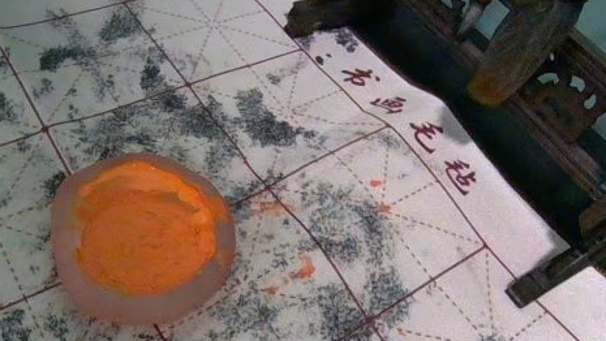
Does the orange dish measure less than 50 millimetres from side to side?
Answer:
no
